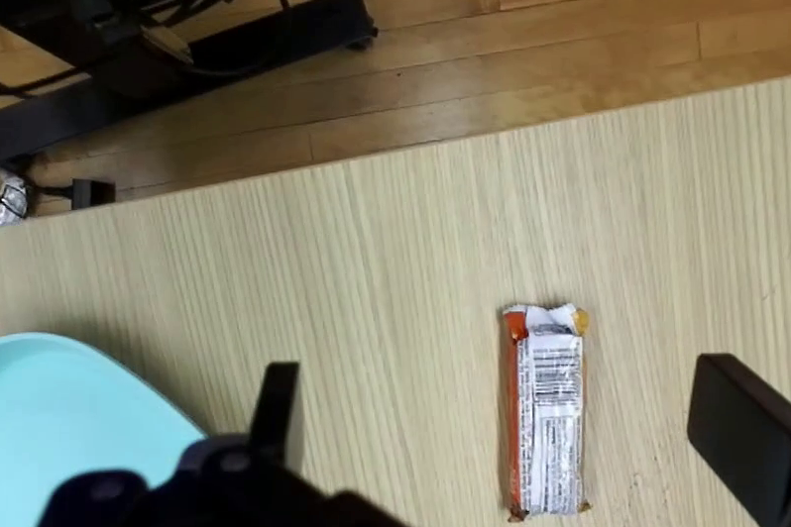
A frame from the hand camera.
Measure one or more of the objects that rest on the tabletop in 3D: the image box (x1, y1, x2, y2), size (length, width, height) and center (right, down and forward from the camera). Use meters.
1. wrapped snack bar: [503, 304, 589, 521]; [0.118, 0.044, 0.027]; [0.084, 0.082, 0.406] m

